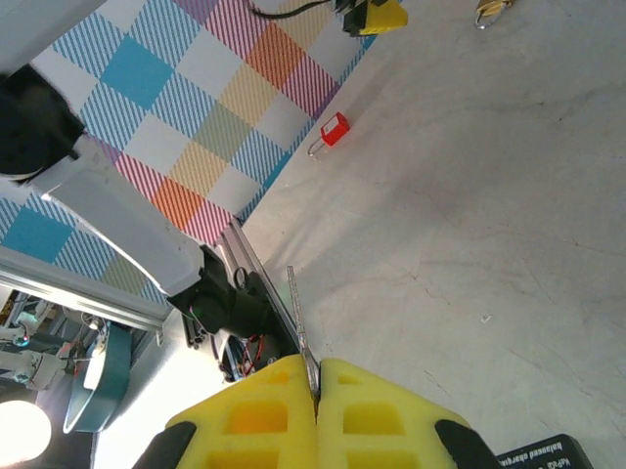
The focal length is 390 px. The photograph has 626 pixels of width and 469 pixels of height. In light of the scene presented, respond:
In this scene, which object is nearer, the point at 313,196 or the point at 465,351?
the point at 465,351

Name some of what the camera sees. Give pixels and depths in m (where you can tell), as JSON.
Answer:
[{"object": "red padlock", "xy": [333, 129], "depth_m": 0.632}, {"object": "key", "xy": [300, 318]}, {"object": "brass padlock", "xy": [491, 10]}]

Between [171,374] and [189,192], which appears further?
[189,192]

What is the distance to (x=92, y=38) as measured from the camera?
60.4 centimetres

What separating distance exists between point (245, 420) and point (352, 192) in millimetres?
494

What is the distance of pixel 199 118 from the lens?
715 millimetres

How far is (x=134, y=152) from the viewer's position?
698 millimetres

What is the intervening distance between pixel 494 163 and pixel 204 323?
385mm

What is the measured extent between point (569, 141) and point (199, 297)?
42.4 cm

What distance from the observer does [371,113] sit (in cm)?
60.7

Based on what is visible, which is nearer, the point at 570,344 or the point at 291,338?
the point at 570,344

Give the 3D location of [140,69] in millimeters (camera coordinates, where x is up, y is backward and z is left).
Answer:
(282, -646, 285)

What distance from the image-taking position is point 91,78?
0.626 m

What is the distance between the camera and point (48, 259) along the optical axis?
722 millimetres

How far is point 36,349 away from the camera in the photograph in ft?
3.892

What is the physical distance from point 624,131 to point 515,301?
16.5 cm

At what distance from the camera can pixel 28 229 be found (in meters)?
0.686

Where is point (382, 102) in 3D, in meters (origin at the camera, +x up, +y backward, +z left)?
(0.209, -0.597, -0.116)
